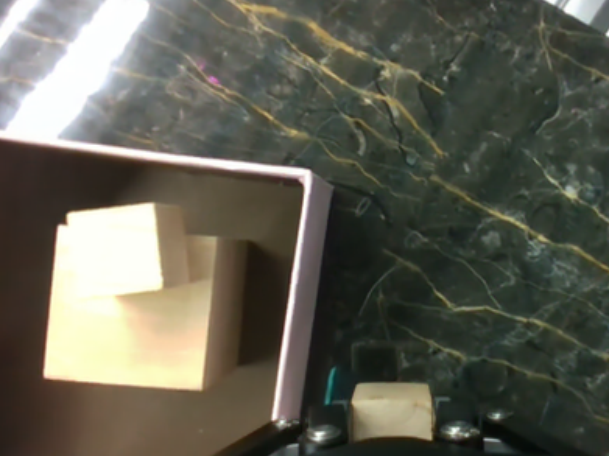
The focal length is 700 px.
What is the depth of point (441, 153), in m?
0.327
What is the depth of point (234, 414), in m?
0.321
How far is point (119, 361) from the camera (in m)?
0.264
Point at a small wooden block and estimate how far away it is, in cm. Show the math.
Position in the image: (130, 246)
Endpoints: (124, 205), (134, 292)
Apparent size = √((134 - 124)² + (292 - 205)²) = 88 px
Actual size ≈ 3.0 cm
Depth = focal length · actual size / apparent size = 700 · 3.0 / 88 = 23.9 cm
